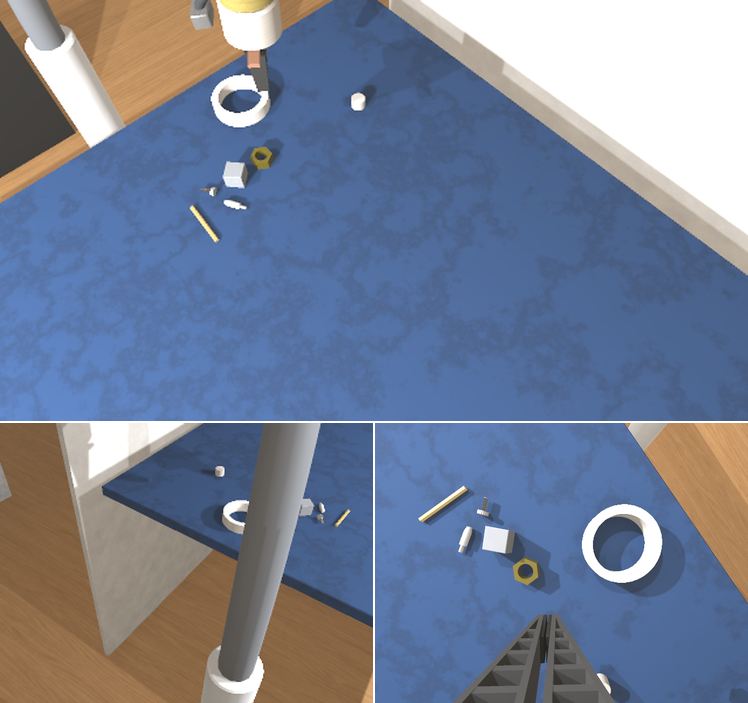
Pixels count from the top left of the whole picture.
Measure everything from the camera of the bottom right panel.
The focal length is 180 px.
The distance from the gripper fingertips to the nut @ <519, 573> is what? Use centimeters. Roughly is fine. Digits only.
Answer:
13
What vertical correction in the tool frame aligns the tool tip with the driver bit @ <442, 504>? Use centimeters. Roughly is fine.
Answer:
11 up
What lateral and vertical jog brings the TCP onto the line toward the plug @ <465, 539>? Use centimeters. Roughly is fine.
Answer:
12 to the left; 6 up
Relative to the claw's center line in the wrist camera, how far up or down is the cube @ <498, 540>? Use centimeters. Roughly is fine.
Answer:
6 up
Homework: given the wrist camera view, must the robot's hand move up or down to point directly at the roll of tape @ <649, 539>?
Answer:
up
gripper has to go right for the bolt @ <484, 508>? Return a boolean.
Answer:
false
